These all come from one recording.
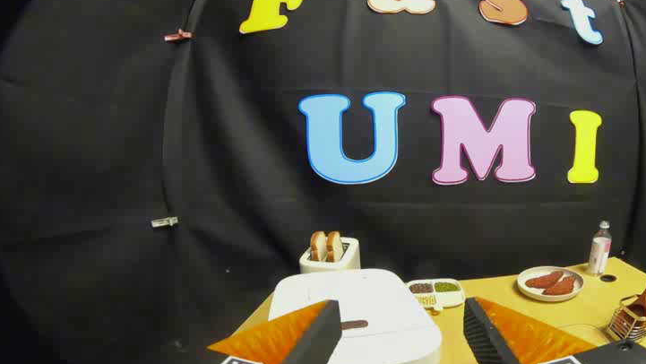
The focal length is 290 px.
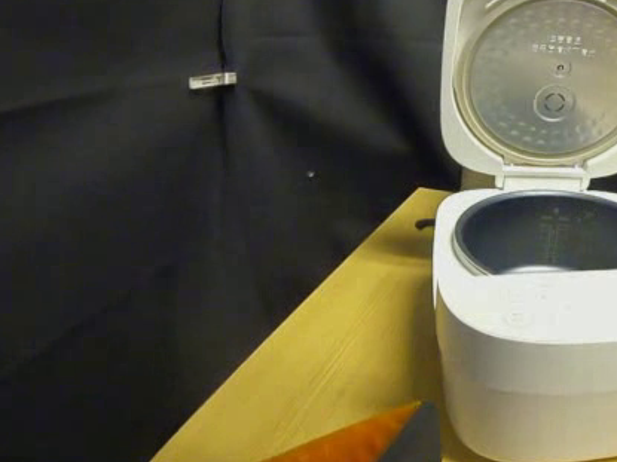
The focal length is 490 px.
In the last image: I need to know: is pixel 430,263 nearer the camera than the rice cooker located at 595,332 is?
no
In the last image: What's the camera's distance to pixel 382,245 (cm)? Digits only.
70
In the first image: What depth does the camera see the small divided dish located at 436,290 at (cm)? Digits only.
67
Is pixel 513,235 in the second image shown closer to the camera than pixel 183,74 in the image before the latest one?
yes
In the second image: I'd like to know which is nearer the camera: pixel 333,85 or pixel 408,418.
pixel 408,418
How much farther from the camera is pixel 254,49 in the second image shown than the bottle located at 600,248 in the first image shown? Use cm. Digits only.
39
